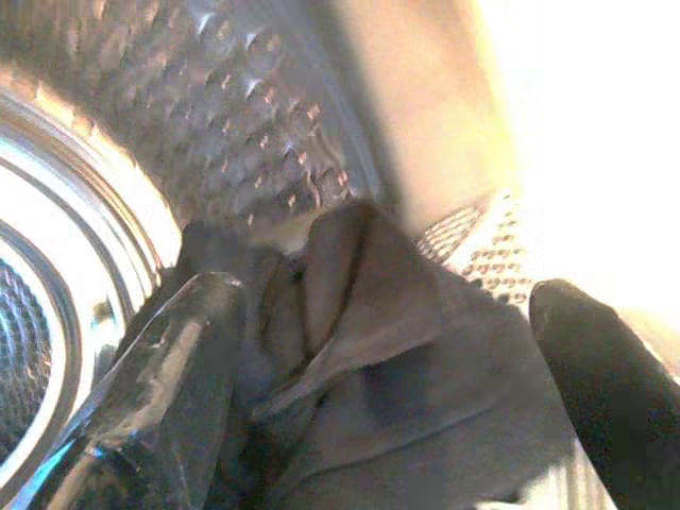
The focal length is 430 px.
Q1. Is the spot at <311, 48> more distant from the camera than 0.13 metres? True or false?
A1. true

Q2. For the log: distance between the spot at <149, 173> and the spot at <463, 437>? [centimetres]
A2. 46.5 centimetres

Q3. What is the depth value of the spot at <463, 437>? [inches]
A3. 5.0 inches

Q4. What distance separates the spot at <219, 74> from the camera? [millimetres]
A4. 366 millimetres

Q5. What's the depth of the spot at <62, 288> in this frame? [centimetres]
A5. 48.7 centimetres

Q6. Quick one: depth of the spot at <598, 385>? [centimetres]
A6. 7.8 centimetres

